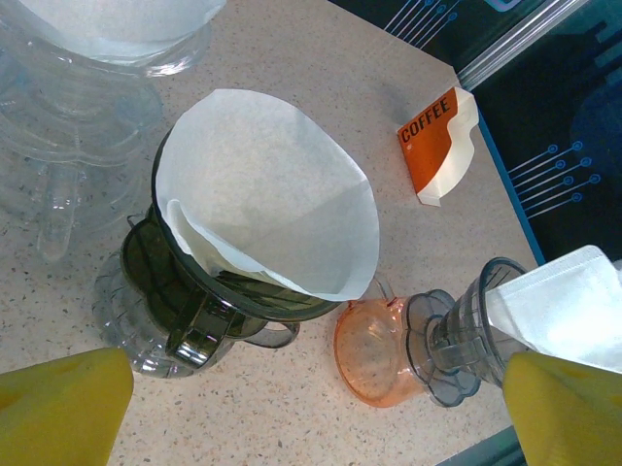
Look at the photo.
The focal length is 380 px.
Query: To guide a person at the camera from the filter located at (564, 311) to the orange cup located at (374, 354), do I say go right or left?
Result: Left.
Query: If a cloth is pulled across the picture starting from the left edge, which gets covered first: the filter located at (564, 311) or the orange cup located at (374, 354)?
Result: The orange cup.
